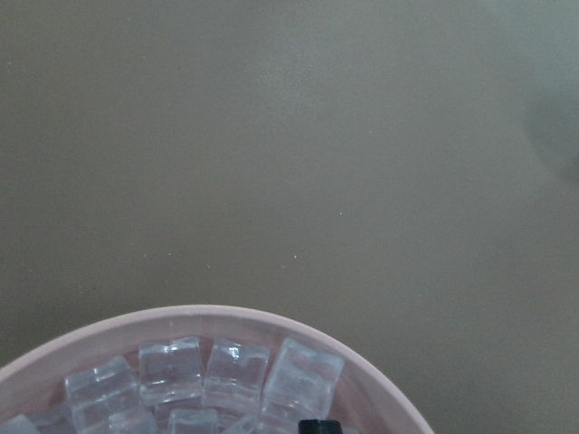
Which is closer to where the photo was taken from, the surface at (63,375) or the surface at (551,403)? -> The surface at (63,375)
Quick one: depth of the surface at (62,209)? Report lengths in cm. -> ~24.3 cm
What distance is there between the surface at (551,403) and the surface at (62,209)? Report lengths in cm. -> ~31.8 cm
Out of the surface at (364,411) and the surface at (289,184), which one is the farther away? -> The surface at (289,184)
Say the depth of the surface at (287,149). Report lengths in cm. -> ~28.0 cm
